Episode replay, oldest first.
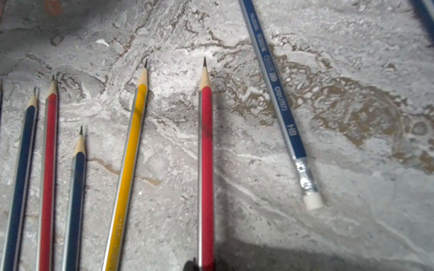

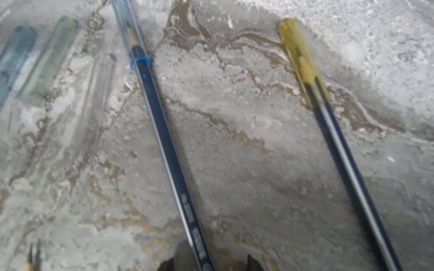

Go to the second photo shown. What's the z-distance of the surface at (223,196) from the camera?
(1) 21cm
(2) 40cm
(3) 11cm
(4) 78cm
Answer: 3
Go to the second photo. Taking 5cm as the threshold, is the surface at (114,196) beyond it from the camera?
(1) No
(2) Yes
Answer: 2
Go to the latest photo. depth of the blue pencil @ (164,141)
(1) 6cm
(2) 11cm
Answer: 2
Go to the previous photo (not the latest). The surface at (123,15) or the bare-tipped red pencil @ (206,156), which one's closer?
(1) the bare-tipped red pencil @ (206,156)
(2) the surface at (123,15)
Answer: 1
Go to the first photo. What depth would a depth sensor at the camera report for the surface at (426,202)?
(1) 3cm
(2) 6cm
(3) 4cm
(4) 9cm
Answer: 4
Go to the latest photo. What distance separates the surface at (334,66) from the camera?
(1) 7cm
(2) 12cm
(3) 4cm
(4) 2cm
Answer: 2
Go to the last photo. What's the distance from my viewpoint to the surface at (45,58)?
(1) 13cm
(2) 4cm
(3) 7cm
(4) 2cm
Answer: 1
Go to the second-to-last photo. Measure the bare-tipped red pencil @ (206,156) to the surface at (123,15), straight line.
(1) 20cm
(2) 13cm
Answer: 2
